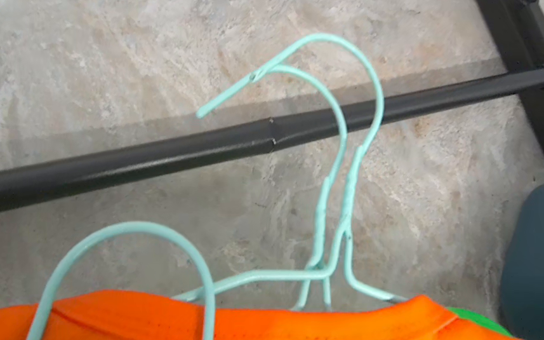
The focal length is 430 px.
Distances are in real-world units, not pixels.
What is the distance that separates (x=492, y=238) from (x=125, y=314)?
1.011 feet

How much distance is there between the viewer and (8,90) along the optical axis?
0.815 feet

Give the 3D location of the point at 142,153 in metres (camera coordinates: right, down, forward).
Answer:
(-0.071, -0.009, 0.237)

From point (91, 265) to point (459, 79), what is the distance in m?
0.333

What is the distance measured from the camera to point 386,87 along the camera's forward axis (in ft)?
1.153

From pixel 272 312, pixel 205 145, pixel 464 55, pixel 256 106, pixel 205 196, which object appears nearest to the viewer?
pixel 272 312

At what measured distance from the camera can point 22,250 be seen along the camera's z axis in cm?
23.2

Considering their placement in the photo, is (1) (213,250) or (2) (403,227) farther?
(2) (403,227)

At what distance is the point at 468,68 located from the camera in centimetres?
39.4

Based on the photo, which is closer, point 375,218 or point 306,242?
point 306,242

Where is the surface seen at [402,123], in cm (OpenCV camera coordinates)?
(10.8, -3.7, 34.8)

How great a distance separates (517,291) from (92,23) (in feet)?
1.126

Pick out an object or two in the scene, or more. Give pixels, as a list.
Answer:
- mint wire hanger [131, 229]

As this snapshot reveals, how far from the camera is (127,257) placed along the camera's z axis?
0.250m

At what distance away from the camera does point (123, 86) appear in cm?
27.2

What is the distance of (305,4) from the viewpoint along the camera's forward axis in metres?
0.343

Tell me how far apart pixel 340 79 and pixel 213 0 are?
0.373 ft

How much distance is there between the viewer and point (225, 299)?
26.2 cm
